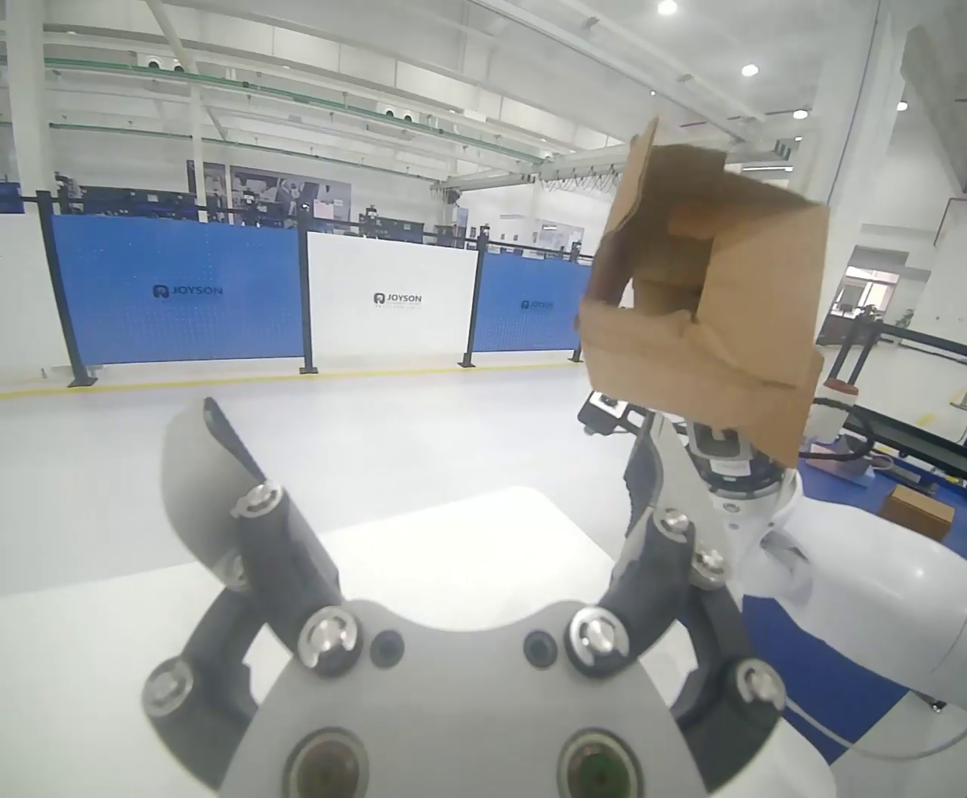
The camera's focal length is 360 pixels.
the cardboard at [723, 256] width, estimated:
0.078 m.
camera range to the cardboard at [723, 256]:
0.131 m.
